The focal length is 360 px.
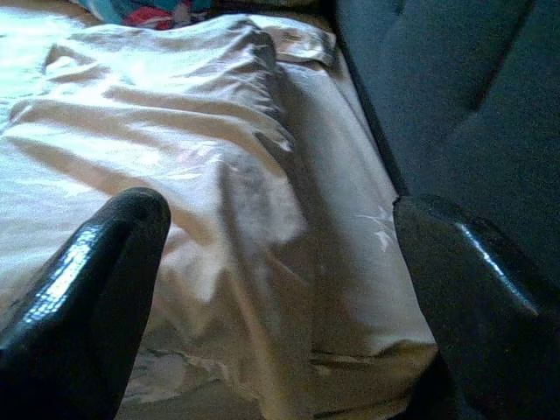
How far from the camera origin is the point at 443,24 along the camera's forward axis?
371mm

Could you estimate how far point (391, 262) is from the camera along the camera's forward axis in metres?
0.420

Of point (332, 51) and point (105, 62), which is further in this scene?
point (332, 51)

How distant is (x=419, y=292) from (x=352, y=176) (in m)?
0.448

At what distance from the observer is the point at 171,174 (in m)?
0.333

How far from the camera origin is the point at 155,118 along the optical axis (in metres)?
0.402

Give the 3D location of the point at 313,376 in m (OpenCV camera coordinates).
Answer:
(0.034, 0.168, 0.339)

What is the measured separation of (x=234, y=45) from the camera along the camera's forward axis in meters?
0.533

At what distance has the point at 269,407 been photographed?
0.261 metres

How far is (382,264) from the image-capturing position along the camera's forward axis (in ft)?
1.367

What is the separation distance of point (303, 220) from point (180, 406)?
221 millimetres

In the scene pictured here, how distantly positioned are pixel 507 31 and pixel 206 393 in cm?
41.3

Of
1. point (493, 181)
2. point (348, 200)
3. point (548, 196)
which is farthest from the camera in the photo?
point (348, 200)

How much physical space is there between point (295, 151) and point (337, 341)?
0.702 ft

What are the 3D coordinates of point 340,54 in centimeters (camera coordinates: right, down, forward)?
(14.1, -34.2, 79.5)

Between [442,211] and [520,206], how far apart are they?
0.784 ft

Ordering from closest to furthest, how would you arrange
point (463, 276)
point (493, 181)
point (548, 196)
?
point (463, 276) < point (548, 196) < point (493, 181)

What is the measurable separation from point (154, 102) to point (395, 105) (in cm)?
33.2

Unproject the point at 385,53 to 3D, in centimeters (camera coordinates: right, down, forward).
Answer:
(16.4, -23.3, 53.7)

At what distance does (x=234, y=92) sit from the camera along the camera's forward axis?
1.475ft

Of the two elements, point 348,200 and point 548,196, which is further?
point 348,200

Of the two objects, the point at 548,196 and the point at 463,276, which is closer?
the point at 463,276

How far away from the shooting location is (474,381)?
0.069m
